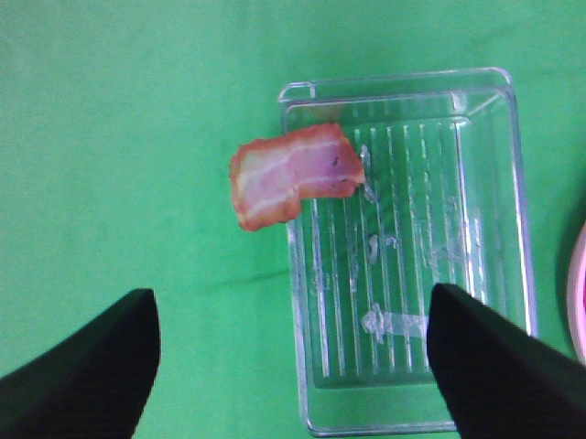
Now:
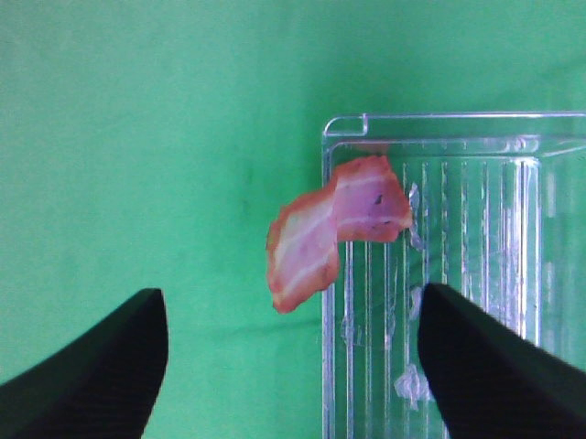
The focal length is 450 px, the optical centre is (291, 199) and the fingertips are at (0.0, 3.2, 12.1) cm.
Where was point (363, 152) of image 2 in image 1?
[317, 120]
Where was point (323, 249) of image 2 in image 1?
[282, 188]
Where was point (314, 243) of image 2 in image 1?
[273, 182]
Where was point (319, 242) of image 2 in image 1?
[277, 182]
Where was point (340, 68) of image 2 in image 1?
[294, 52]
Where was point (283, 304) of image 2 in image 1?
[247, 223]
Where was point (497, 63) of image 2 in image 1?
[427, 41]
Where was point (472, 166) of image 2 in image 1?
[413, 129]
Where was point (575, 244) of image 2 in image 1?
[507, 190]
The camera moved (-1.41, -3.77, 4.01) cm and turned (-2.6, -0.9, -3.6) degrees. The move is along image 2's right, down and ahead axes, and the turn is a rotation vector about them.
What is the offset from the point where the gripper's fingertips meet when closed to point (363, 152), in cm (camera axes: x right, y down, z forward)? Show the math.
In image 1: (317, 120)
Lens distortion: small
Corrected for the turn = (317, 120) rotated by (2.6, 0.9, 3.6) degrees = (330, 101)
Disparity in y = 101 - 152 = -51 px
Pixels from centre = 101 - 199 = -98 px
Depth = (focal length × move down - pixels from centre × move ahead) / disparity = (450 × (-3.77) - (-98) × 4.01) / (-51) = (-1696.5 - (-392.98)) / (-51) = -1303.52 / (-51) = 25.6 cm
Right of the camera = (x - centre x) × depth / focal length = (363 - 291) × 25.6 / 450 = 4.1 cm
Down from the camera = (y - centre y) × depth / focal length = (152 - 199) × 25.6 / 450 = -2.7 cm
From the fingertips = (right, down, depth) - fingertips = (4.1, -2.7, 25.6) - (0.0, 3.2, 12.1) = (4.1, -5.9, 13.5) cm
Between the fingers? no
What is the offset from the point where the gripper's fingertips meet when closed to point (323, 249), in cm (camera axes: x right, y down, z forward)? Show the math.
In image 1: (282, 188)
Lens distortion: small
Corrected for the turn = (282, 188) rotated by (2.6, 0.9, 3.6) degrees = (290, 167)
Disparity in y = 167 - 249 = -82 px
Pixels from centre = 167 - 199 = -32 px
Depth = (focal length × move down - pixels from centre × move ahead) / disparity = (450 × (-3.77) - (-32) × 4.01) / (-82) = (-1696.5 - (-128.32)) / (-82) = -1568.18 / (-82) = 19.1 cm
Right of the camera = (x - centre x) × depth / focal length = (323 - 291) × 19.1 / 450 = 1.4 cm
Down from the camera = (y - centre y) × depth / focal length = (249 - 199) × 19.1 / 450 = 2.1 cm
From the fingertips = (right, down, depth) - fingertips = (1.4, 2.1, 19.1) - (0.0, 3.2, 12.1) = (1.4, -1.1, 7.0) cm
Between the fingers? no
